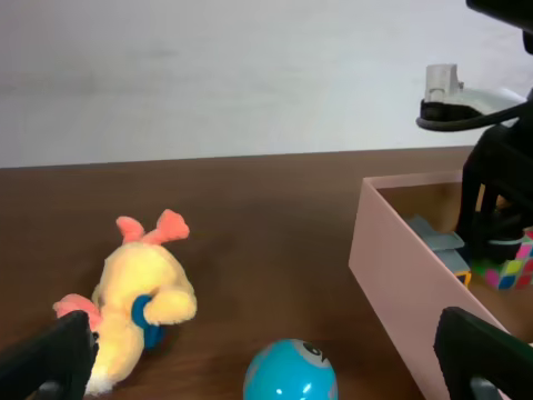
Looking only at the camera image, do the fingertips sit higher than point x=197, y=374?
yes
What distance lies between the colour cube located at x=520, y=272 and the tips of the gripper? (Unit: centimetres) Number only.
35.1
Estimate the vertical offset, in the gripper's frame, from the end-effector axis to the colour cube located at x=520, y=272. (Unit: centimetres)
14.3 down
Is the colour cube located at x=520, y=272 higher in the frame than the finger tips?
yes
